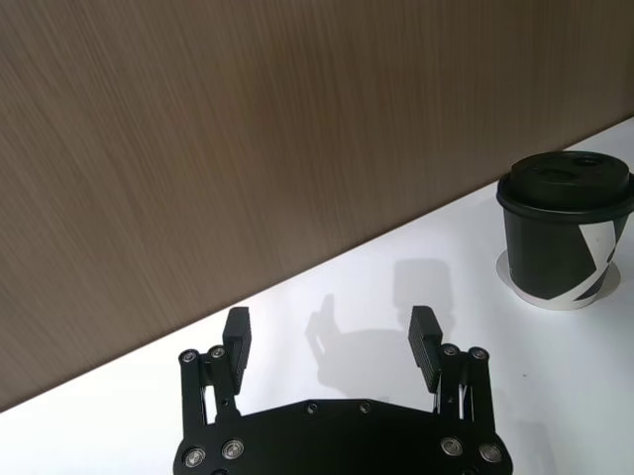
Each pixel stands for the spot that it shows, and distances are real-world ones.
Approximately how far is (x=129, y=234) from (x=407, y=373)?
0.828 feet

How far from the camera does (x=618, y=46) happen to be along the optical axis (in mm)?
521

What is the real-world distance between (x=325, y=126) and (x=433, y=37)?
14.6cm

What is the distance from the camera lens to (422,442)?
108 mm

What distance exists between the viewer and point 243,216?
374 millimetres

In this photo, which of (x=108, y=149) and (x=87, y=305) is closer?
(x=108, y=149)

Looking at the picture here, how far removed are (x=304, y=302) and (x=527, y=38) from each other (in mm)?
395

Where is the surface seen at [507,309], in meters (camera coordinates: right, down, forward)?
(0.151, 0.055, 0.306)

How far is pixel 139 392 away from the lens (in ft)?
1.009

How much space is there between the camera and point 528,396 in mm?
241

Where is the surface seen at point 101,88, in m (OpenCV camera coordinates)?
(-0.157, -0.111, 0.282)

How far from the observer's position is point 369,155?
41.1 centimetres

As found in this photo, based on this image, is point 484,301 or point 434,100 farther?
point 434,100

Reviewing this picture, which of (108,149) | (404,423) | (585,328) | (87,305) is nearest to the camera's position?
(404,423)

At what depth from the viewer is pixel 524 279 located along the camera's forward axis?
0.994 feet

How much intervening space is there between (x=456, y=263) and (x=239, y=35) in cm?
27.7

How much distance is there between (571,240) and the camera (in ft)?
0.853

